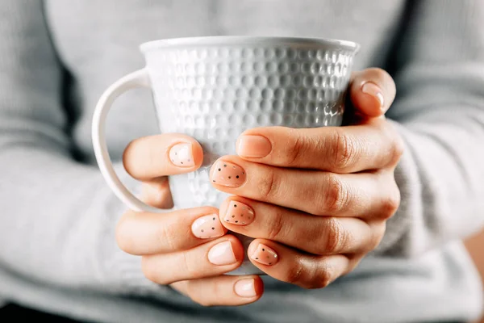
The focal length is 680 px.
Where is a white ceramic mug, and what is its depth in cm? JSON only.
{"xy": [230, 99], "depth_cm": 28.5}
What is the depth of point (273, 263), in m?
0.316
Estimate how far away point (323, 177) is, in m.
0.319
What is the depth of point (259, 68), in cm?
28.1
